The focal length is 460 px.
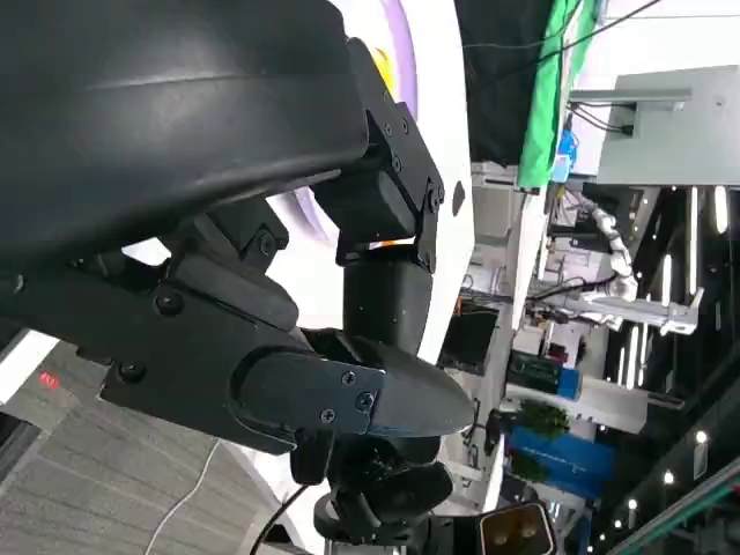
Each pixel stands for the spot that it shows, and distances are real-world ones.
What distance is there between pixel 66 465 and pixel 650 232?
18.760ft

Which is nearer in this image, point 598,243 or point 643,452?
point 598,243

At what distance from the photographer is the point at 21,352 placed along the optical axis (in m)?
0.864

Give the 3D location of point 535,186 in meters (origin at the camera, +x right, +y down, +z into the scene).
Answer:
(0.364, -0.212, 1.038)

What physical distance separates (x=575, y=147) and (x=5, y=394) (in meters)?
1.541

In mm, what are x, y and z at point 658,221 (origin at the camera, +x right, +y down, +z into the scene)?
(3190, -655, 5104)

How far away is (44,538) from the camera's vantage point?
1029 millimetres

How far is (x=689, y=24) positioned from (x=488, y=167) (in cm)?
140.8

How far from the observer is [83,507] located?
1108 mm

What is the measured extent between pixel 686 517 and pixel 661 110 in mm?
3831

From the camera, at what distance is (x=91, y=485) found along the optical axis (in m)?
1.119

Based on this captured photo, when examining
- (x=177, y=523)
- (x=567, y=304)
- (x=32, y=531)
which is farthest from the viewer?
(x=567, y=304)

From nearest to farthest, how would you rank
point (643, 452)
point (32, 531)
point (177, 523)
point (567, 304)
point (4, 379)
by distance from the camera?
point (4, 379) < point (32, 531) < point (177, 523) < point (567, 304) < point (643, 452)

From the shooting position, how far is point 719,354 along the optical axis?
4.126 metres

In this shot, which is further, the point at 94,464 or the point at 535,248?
the point at 535,248

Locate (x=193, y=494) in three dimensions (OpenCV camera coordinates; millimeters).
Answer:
(-592, 701, 1464)

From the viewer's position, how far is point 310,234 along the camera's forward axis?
33.0cm

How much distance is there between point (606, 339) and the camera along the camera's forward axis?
203.52 inches

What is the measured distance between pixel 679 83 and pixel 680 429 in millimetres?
4335

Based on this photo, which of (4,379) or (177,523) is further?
(177,523)

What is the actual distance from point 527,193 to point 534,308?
71.27 inches

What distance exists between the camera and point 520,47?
2.724 ft

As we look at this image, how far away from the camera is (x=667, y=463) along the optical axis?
13.841 ft
